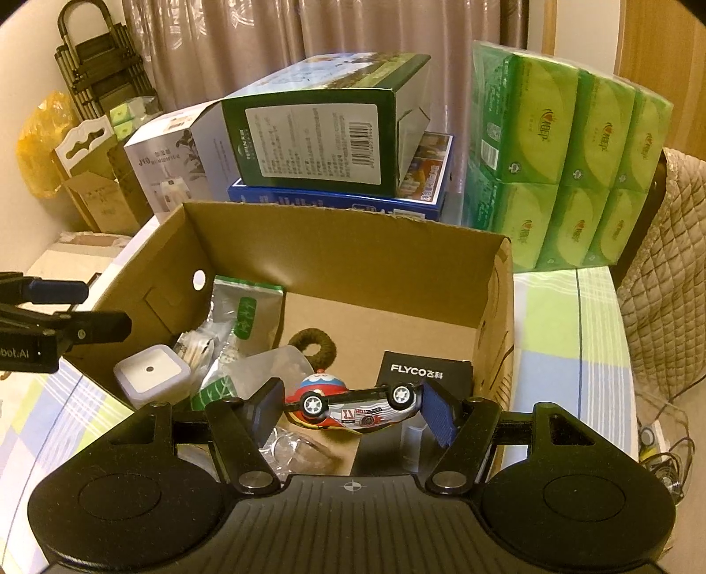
Need depth of the surface at 586,421 from the camera. Roughly is fine. -> I'd say 25cm.
Give me the depth of the surface at 249,40. Roughly is fine. -> Estimated at 103cm.
Depth estimate for the surface at 286,277, please. Roughly is fine. -> Its depth is about 36cm.
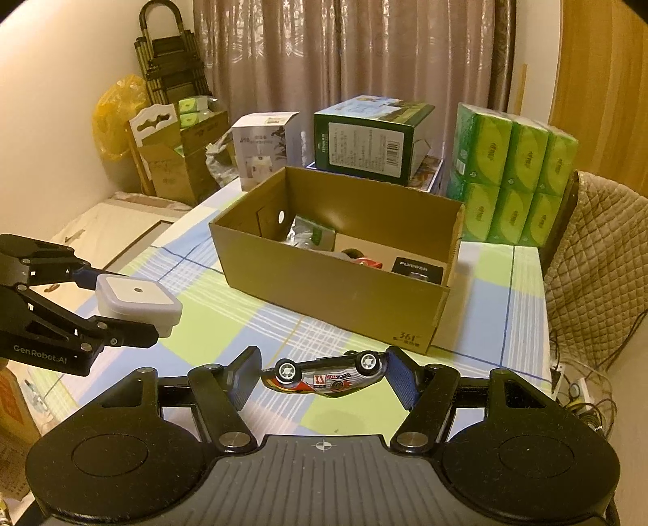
Need depth of the surface at 547,104 from the camera. Roughly is fine. -> I'd say 46cm.
Give me the depth of the surface at 538,182. Roughly is fine. -> Estimated at 46cm.
Depth estimate for the surface at 486,349, please. Roughly is fine. -> Its depth is about 38cm.
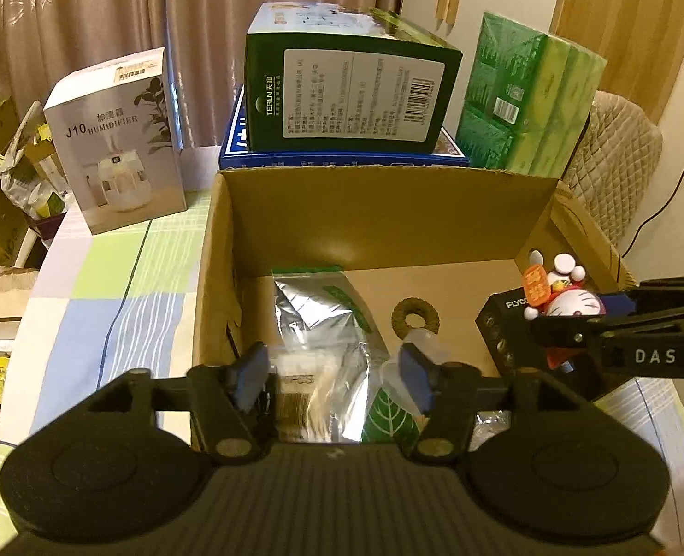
Need depth of the surface at 163,279 from the camera. Roughly is fine. -> I'd say 32cm.
Give me the depth of the surface at 291,295. Roughly is fine. -> Estimated at 28cm.
Depth estimate for the surface at 464,431, please. Roughly is fine. -> Its depth is about 7cm.
